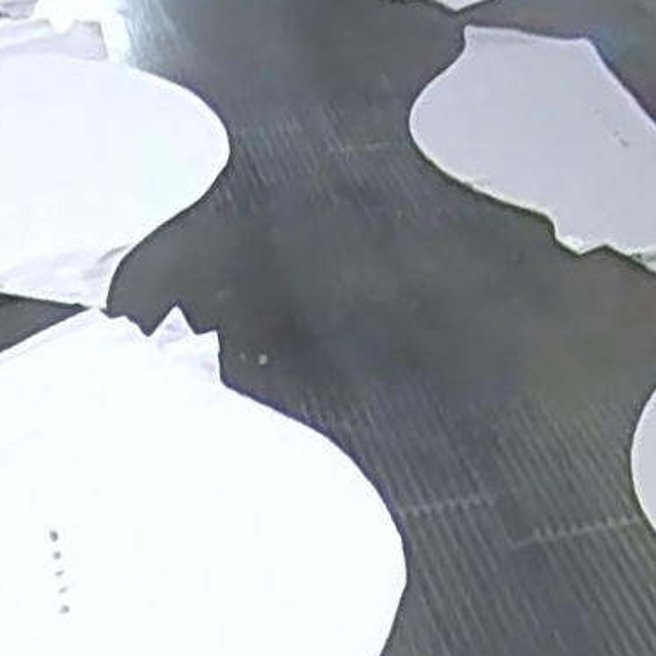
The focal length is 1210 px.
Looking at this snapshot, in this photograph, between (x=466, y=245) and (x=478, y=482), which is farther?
(x=466, y=245)

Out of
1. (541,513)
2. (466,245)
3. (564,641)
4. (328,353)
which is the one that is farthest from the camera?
(466,245)

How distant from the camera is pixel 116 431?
3.061 feet

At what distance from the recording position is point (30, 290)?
104.4 centimetres

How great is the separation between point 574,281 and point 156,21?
0.65 m

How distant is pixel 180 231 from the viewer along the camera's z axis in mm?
1126

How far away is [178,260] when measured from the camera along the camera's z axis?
42.95 inches

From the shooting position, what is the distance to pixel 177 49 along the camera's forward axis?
1.43 meters

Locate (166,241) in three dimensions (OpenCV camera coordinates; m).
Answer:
(-0.148, -0.079, 1.113)

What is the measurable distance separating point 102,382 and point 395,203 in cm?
40.0

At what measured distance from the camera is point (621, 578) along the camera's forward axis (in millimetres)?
871

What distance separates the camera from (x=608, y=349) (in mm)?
1066

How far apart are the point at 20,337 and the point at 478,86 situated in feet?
2.27

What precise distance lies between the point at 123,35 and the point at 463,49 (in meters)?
0.42

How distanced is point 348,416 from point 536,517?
0.540ft

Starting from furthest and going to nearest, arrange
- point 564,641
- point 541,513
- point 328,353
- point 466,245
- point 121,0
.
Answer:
point 121,0, point 466,245, point 328,353, point 541,513, point 564,641

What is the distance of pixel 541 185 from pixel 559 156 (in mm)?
52

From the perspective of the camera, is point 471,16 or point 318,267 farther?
point 471,16

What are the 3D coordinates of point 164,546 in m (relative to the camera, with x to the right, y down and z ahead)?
(-0.117, 0.158, 0.866)

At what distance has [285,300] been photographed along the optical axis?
1.05 metres

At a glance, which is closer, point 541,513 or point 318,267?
point 541,513

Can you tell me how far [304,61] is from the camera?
155.4cm

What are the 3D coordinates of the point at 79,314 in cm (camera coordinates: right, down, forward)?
(-20.8, -1.1, 101.3)
